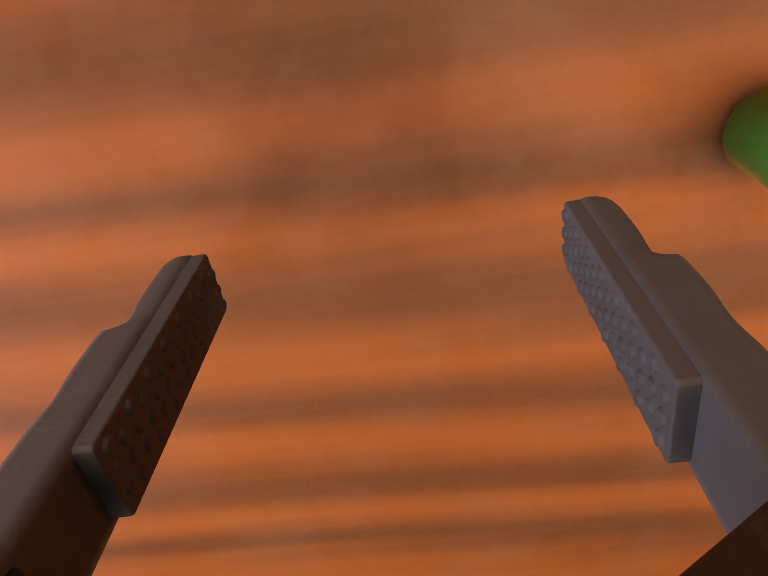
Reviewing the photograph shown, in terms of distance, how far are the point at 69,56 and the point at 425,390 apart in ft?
0.536

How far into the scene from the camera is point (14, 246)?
0.652 ft

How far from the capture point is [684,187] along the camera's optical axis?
183 millimetres

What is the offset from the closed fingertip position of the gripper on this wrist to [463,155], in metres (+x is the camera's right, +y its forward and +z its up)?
(0.024, 0.044, 0.034)

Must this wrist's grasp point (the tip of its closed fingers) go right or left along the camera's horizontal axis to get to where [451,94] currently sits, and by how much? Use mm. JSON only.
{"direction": "right", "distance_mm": 19}

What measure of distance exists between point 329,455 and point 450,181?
0.133 metres

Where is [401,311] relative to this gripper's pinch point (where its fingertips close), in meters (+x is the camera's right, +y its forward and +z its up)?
(0.006, 0.075, -0.016)

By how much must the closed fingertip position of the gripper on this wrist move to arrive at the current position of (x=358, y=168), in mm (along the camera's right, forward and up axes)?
(-8, 47, 30)

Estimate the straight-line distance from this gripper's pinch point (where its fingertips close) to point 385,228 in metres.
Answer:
0.059

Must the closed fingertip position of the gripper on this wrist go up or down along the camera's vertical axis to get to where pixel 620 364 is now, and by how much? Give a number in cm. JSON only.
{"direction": "down", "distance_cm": 2.0}

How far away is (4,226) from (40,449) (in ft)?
0.467

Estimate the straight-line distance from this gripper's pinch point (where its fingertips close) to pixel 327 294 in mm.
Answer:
75

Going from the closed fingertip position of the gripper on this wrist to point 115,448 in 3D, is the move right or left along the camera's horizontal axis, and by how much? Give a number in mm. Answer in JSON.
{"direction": "left", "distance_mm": 41}

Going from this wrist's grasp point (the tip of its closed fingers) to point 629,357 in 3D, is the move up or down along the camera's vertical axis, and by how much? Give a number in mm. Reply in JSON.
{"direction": "down", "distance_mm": 18}

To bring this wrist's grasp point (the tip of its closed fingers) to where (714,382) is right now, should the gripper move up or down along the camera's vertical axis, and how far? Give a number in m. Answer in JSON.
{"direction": "down", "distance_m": 0.019}

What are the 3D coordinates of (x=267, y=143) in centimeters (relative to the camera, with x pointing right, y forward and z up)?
(-3.6, 17.8, 4.4)

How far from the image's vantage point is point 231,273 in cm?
20.3

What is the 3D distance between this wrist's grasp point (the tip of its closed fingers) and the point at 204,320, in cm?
4.3

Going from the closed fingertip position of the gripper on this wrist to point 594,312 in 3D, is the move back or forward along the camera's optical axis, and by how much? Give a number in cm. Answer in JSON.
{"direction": "back", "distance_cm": 2.5}

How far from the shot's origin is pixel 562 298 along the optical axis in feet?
0.674
